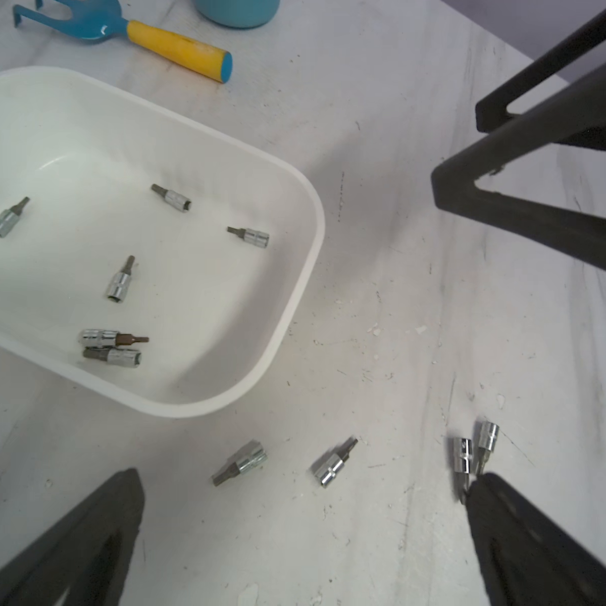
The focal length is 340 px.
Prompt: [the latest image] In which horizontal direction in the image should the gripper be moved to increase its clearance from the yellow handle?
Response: Right

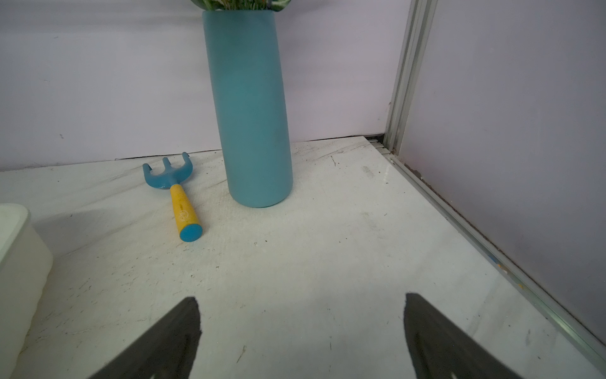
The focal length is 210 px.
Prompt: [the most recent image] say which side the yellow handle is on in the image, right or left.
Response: Left

